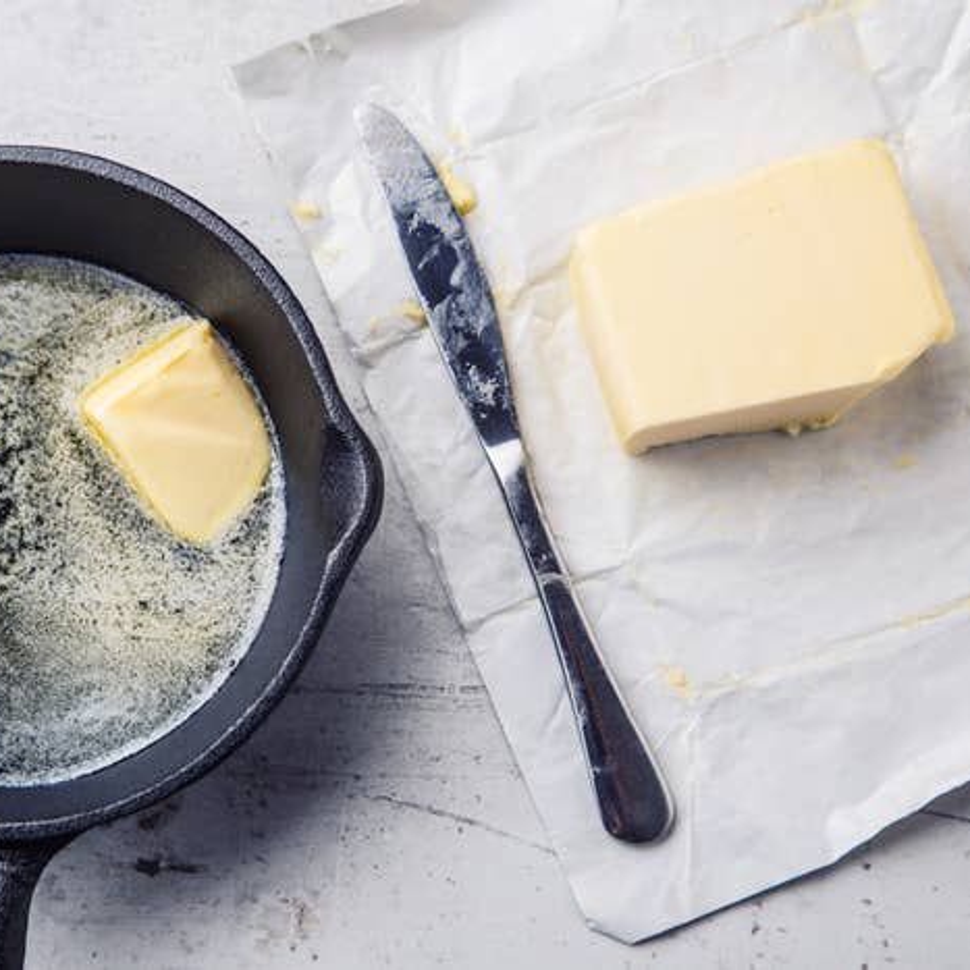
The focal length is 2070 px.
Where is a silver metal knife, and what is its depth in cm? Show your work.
Location: (505, 453)
Endpoints: (368, 104), (649, 840)
Span in the image = √((649 − 368)² + (840 − 104)²) = 788 px
Physical span ≈ 21.2 cm
Distance from the camera = focal length × physical span ÷ span in the image = 2070 × 21.2 ÷ 788 = 55.7 cm
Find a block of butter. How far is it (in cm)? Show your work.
Location: (757, 300)
Endpoints: (590, 354), (923, 246)
Span in the image = √((923 − 590)² + (354 − 246)²) = 350 px
Physical span ≈ 9.1 cm
Distance from the camera = focal length × physical span ÷ span in the image = 2070 × 9.1 ÷ 350 = 53.8 cm
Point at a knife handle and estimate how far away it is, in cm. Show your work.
Location: (588, 684)
Endpoints: (493, 455), (647, 838)
Span in the image = √((647 − 493)² + (838 − 455)²) = 413 px
Physical span ≈ 11.0 cm
Distance from the camera = focal length × physical span ÷ span in the image = 2070 × 11.0 ÷ 413 = 55.1 cm
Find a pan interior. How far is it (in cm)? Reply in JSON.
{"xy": [15, 555], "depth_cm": 54.3}
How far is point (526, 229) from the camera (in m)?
0.566
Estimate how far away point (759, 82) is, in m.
0.564
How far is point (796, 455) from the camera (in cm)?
56.2
